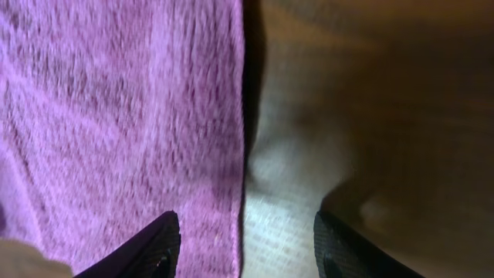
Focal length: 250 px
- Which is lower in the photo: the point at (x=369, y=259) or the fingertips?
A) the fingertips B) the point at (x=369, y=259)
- B)
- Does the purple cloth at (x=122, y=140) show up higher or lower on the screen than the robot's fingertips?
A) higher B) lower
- A)
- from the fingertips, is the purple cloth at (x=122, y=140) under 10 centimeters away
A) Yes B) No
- A)
